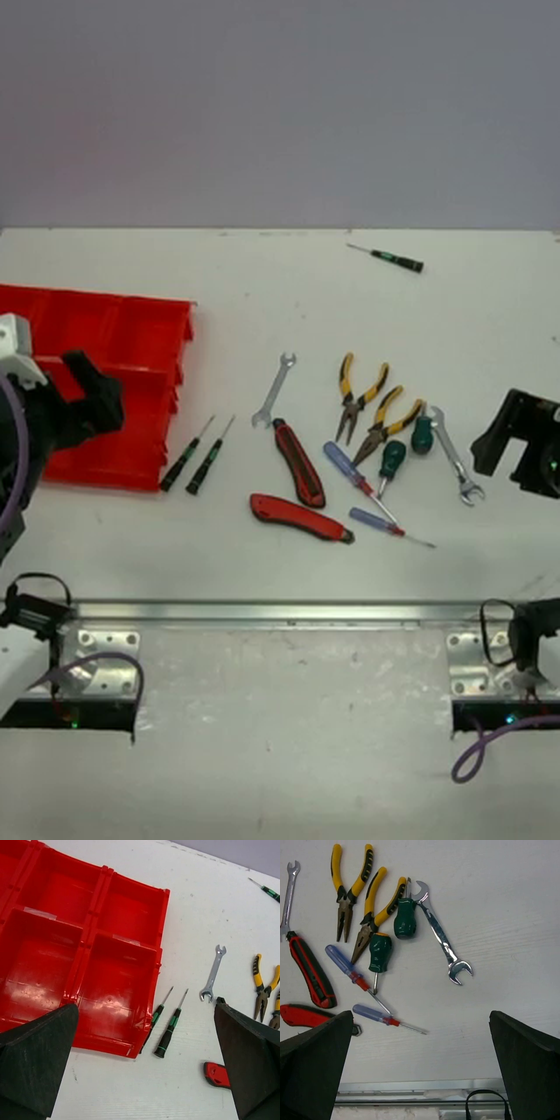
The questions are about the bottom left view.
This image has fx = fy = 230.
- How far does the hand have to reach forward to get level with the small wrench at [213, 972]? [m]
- 0.249 m
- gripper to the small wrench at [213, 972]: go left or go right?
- right
